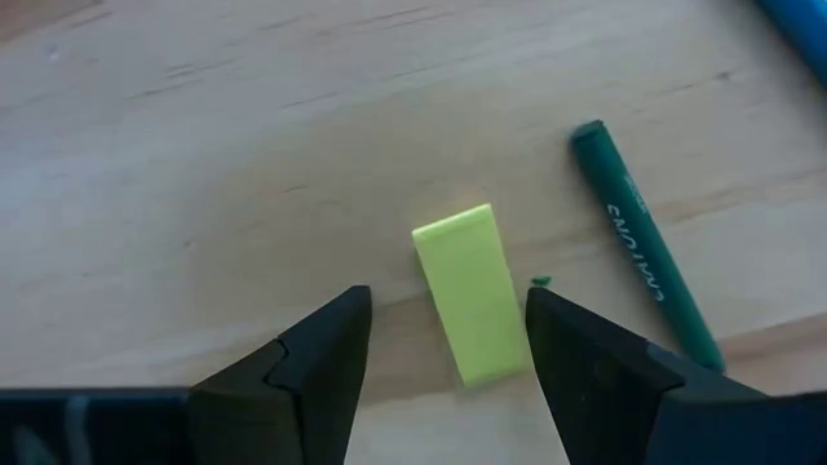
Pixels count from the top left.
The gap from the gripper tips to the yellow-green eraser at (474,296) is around 1.0 centimeters.
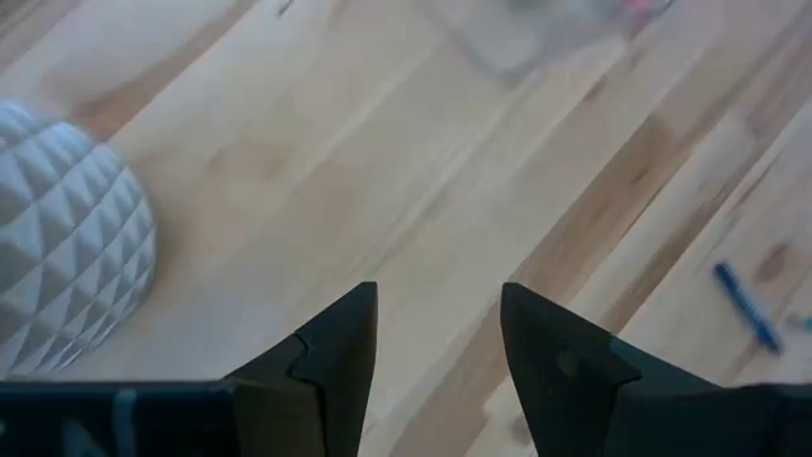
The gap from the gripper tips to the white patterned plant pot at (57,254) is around 12.6 centimeters.
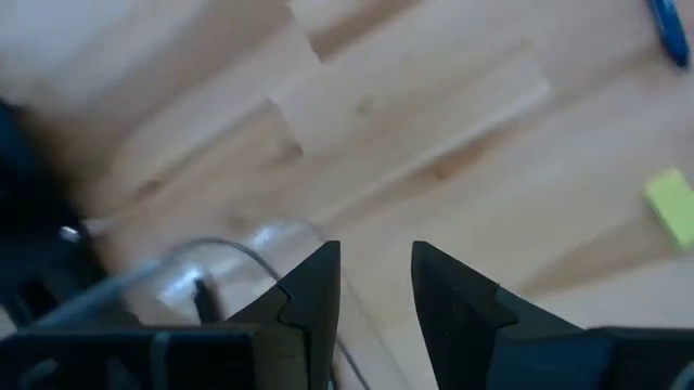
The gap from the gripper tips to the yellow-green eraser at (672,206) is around 21.7 centimeters.
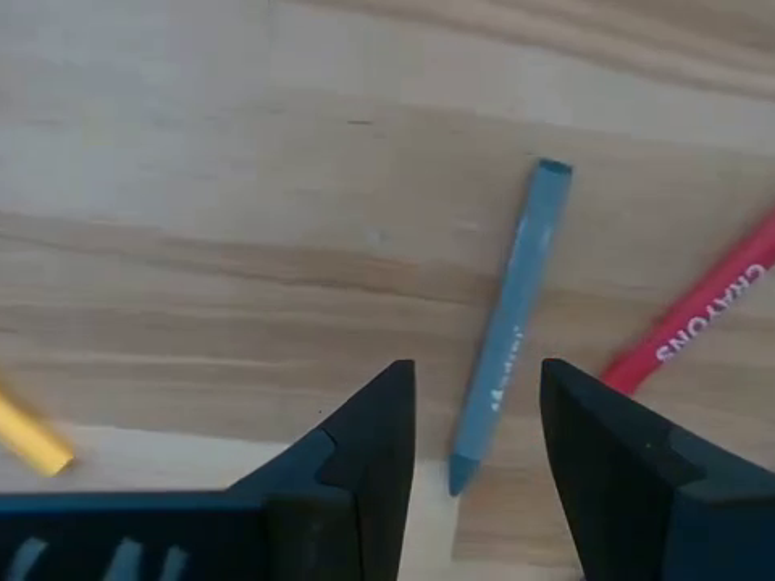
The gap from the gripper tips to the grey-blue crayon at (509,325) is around 2.6 centimeters.
